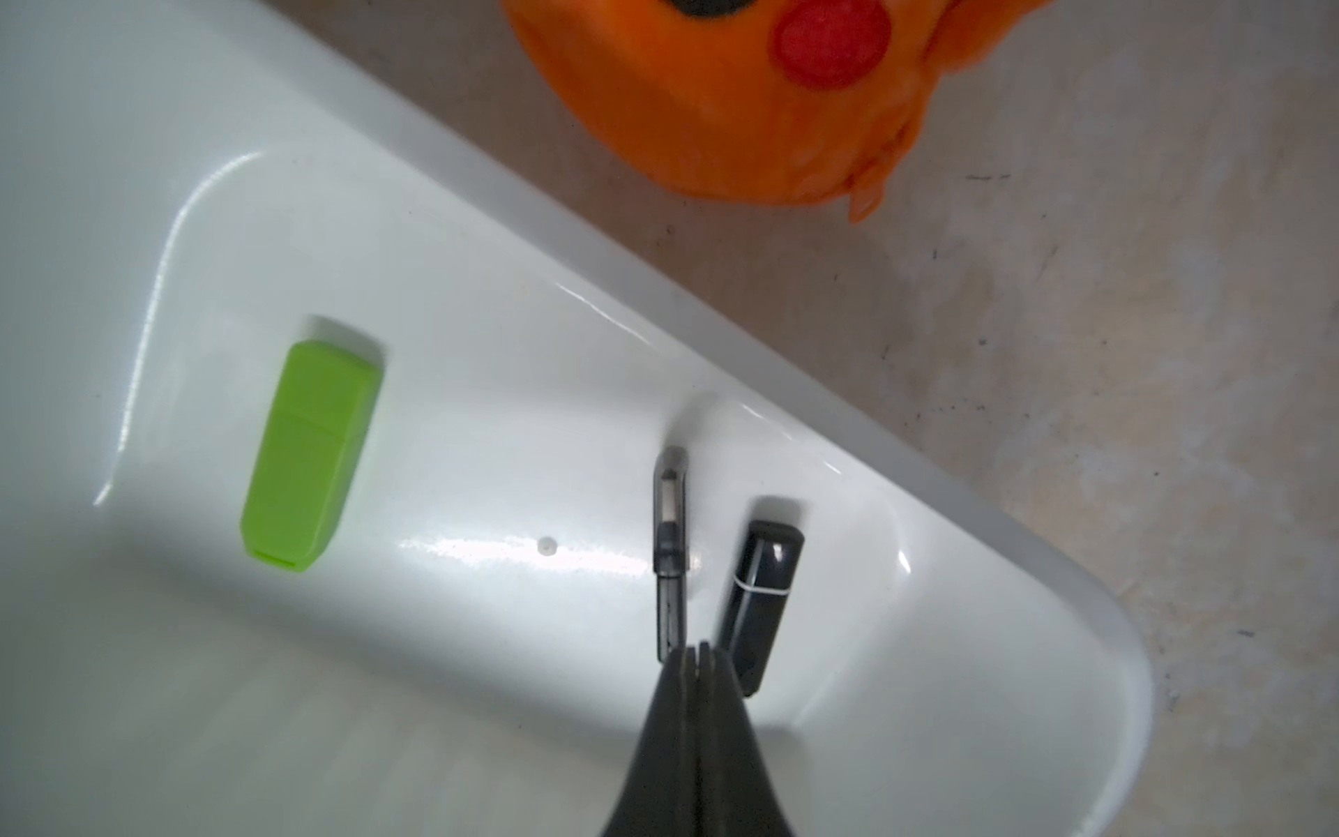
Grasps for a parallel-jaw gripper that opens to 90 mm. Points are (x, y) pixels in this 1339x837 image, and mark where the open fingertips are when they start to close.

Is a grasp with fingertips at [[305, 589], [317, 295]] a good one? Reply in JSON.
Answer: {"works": true}

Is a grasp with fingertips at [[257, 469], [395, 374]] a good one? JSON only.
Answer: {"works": false, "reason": "finger_hits_object"}

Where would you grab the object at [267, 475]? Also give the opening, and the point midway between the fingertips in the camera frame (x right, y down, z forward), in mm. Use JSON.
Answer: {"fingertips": [[229, 423], [397, 487]], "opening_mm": 42, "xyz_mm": [-95, 11, 123]}

